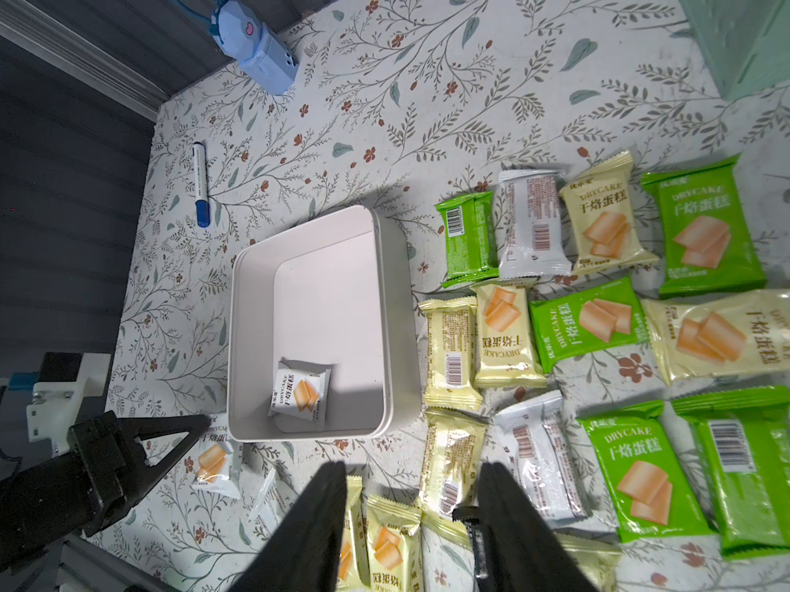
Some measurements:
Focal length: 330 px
Q: Which should be considered farther from the gripper's fingertips, the floral-print table cover at (434,93) or the white storage box at (322,299)?
A: The floral-print table cover.
Q: Would 0.1 m of travel straight ahead put the fingertips short of the white cookie packet at (299,395)? Return a boolean.
A: True
Q: Is the pale yellow packet at (753,331) to be moved right or left in the image to line up with the gripper, which stays still?
A: Left.
Q: Consider the white cookie packet at (299,395). Is the pale yellow packet at (753,331) to its right or its left in the image?
A: Right.
Q: Would you say the pale yellow packet at (753,331) is closer to the viewer than the white cookie packet at (299,395), or farther from the viewer?
A: Closer.
Q: Which way in the image, up or down, should the robot move the floral-print table cover at (434,93) to put it at the white cookie packet at (299,395)?
A: Down.
